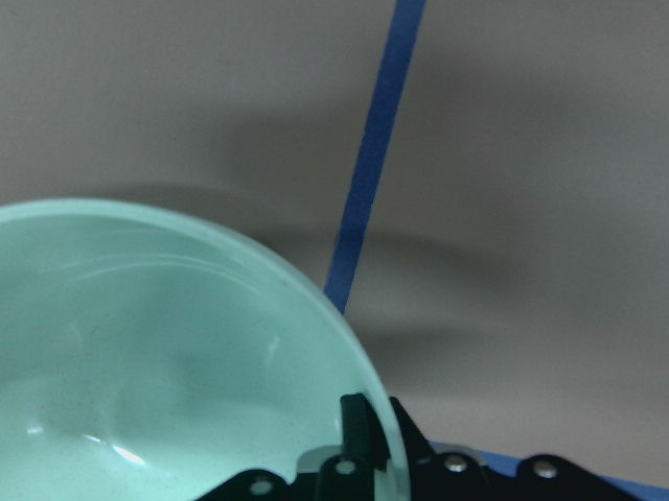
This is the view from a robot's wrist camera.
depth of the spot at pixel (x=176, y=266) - 170 millimeters
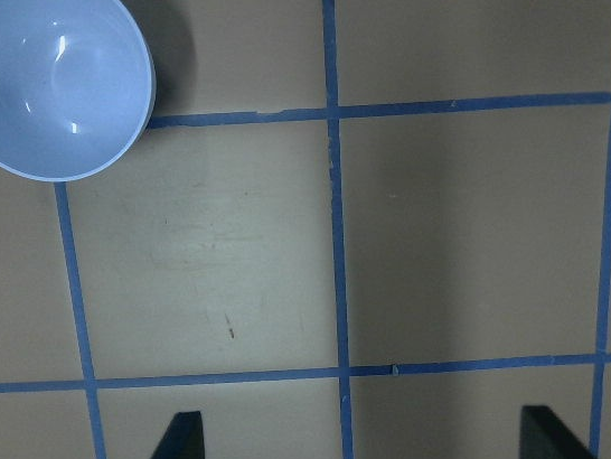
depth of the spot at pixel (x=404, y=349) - 481 millimeters
